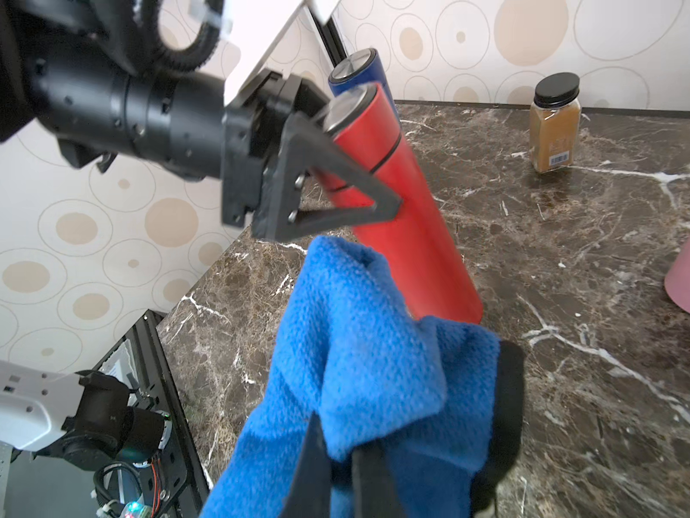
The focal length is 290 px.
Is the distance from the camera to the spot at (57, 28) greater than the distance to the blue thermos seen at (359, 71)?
Nope.

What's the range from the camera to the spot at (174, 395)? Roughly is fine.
That's 49 centimetres.

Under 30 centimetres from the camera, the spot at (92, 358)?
Nope.

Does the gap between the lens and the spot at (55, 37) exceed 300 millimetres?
Nope.

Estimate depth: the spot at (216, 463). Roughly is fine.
About 39 centimetres.

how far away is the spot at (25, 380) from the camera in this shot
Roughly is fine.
Looks like 30 centimetres.

